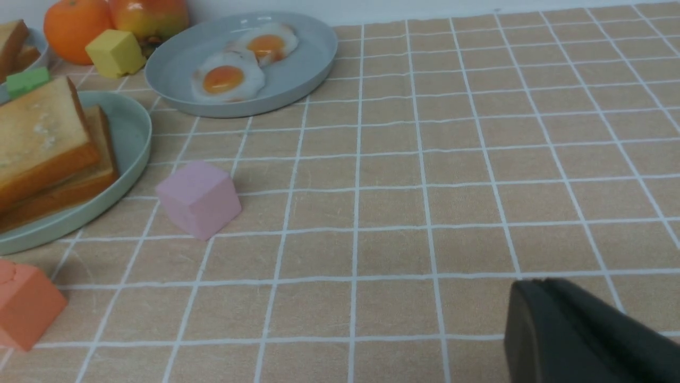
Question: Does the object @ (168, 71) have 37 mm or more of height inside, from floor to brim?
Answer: No.

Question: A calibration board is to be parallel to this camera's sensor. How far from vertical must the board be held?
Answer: Approx. 42°.

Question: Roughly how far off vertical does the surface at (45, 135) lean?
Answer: Approx. 82°.

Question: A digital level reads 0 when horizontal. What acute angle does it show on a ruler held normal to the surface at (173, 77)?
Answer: Approx. 77°.

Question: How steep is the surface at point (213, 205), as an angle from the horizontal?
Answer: Approx. 90°.

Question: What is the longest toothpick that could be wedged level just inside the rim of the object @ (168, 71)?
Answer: Approx. 163 mm.

